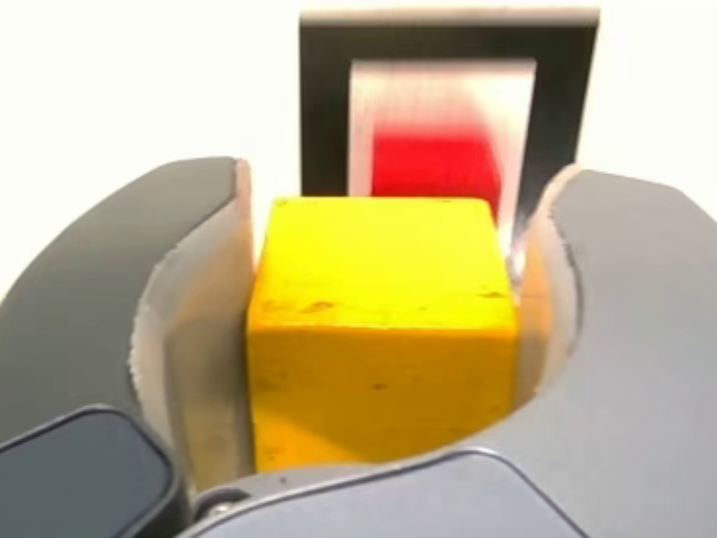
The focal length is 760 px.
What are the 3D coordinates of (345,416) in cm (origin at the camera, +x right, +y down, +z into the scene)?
(-0.2, 2.2, 11.6)

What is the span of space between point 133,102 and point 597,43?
0.16 m

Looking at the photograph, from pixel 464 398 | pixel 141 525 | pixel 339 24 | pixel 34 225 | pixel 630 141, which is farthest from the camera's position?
pixel 34 225

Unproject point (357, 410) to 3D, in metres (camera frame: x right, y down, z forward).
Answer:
(0.000, 0.021, 0.115)

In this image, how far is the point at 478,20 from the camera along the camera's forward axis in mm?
255

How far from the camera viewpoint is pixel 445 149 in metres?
0.28

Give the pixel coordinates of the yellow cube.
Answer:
(382, 334)

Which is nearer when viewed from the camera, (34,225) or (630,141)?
(630,141)

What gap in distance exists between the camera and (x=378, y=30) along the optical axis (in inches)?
10.11

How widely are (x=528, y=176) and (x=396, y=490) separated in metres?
0.23

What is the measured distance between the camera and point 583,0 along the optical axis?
252mm

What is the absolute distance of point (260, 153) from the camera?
28.1 cm

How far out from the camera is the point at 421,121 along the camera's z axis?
10.78 inches

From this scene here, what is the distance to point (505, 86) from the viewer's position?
26.7 cm

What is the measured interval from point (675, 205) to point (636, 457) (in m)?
0.04

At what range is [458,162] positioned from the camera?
0.925 feet

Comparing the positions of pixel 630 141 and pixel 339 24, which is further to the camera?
pixel 630 141
